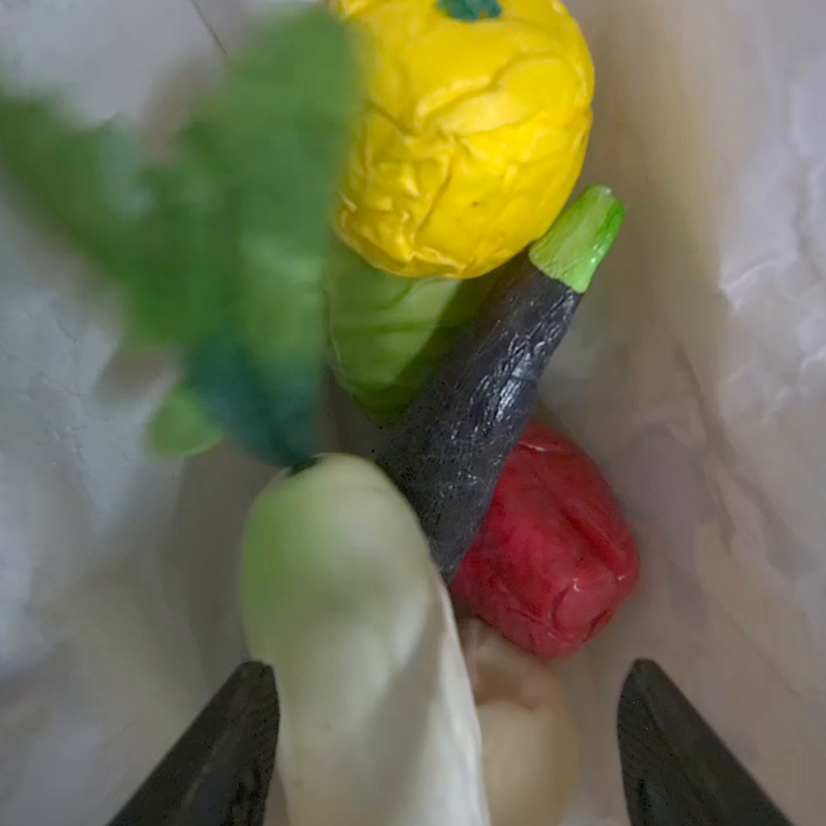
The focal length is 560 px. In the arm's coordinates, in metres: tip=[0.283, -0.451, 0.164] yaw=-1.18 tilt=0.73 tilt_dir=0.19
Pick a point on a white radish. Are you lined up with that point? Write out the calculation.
White radish: at (346, 570)
Where the gripper would land if lowered straight down: (422, 668)
Offset right in the image ~ -0.016 m
Offset up in the image ~ 0.019 m
Image right, in the arm's axes = (cos(yaw), sin(yaw)) = (cos(-1.18), sin(-1.18)) = (0.381, -0.925)
Image up, in the arm's axes = (-sin(yaw), cos(yaw)) = (0.925, 0.381)
Move = offset right * image right + offset up * image up = -0.016 * (0.381, -0.925) + 0.019 * (0.925, 0.381) = (0.011, 0.022) m
Target = tip + move = (0.283, -0.451) + (0.011, 0.022) = (0.294, -0.429) m
Distance to move = sqrt(0.011**2 + 0.022**2) = 0.025 m
Lined up (within 0.02 m)? 0.025 >= 0.02, so no
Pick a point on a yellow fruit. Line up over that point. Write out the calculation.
Yellow fruit: at (462, 107)
Where the gripper would land if lowered straight down: (422, 668)
Offset right in the image ~ 0.003 m
Offset up in the image ~ 0.102 m
Image right, in the arm's axes = (cos(yaw), sin(yaw)) = (cos(-1.18), sin(-1.18)) = (0.381, -0.925)
Image up, in the arm's axes = (-sin(yaw), cos(yaw)) = (0.925, 0.381)
Move = offset right * image right + offset up * image up = 0.003 * (0.381, -0.925) + 0.102 * (0.925, 0.381) = (0.095, 0.036) m
Target = tip + move = (0.283, -0.451) + (0.095, 0.036) = (0.378, -0.415) m
Distance to move = sqrt(0.095**2 + 0.036**2) = 0.102 m
Lined up before the move (within 0.02 m)? 0.102 >= 0.02, so no
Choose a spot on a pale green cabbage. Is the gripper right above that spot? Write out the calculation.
Pale green cabbage: at (389, 331)
Where the gripper would land if lowered straight down: (422, 668)
Offset right in the image ~ -0.005 m
Offset up in the image ~ 0.081 m
Image right, in the arm's axes = (cos(yaw), sin(yaw)) = (cos(-1.18), sin(-1.18)) = (0.381, -0.925)
Image up, in the arm's axes = (-sin(yaw), cos(yaw)) = (0.925, 0.381)
Move = offset right * image right + offset up * image up = -0.005 * (0.381, -0.925) + 0.081 * (0.925, 0.381) = (0.073, 0.035) m
Target = tip + move = (0.283, -0.451) + (0.073, 0.035) = (0.356, -0.416) m
Distance to move = sqrt(0.073**2 + 0.035**2) = 0.081 m
Lined up (within 0.02 m)? 0.081 >= 0.02, so no
